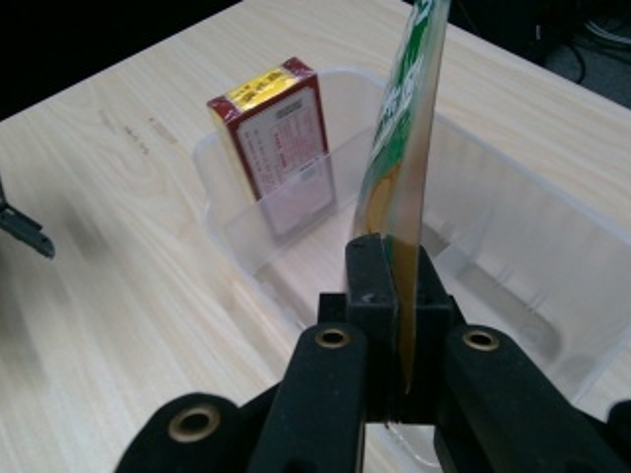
Query: Distance of the surface at [32, 257] from the lens?
Result: Approximately 35.4 cm.
Query: Distance of the surface at [570, 144] from the lens?
Result: Approximately 34.3 cm.
Query: Distance of the surface at [594, 225] from the lens?
Result: Approximately 20.2 cm.
Query: Distance of the surface at [626, 351] from the lens?
Result: Approximately 24.9 cm.
